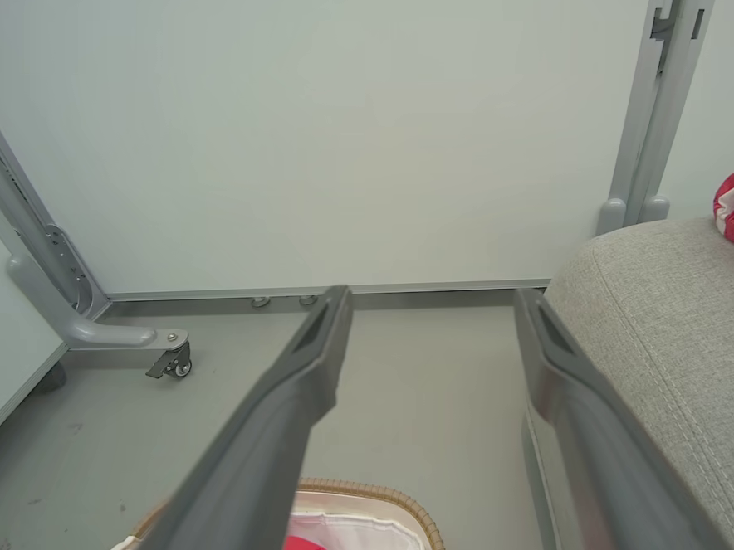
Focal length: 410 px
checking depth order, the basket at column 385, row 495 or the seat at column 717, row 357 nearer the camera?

The closer one is the seat.

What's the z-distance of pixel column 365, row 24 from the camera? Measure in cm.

It's 52.2 centimeters away.

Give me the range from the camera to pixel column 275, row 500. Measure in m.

The camera is 0.070 meters from pixel column 275, row 500.

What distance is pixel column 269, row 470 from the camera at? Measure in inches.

Roughly 2.7 inches from the viewpoint.

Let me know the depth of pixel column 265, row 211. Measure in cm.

Pixel column 265, row 211 sits about 71.1 centimeters away.

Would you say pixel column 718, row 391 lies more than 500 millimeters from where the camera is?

No

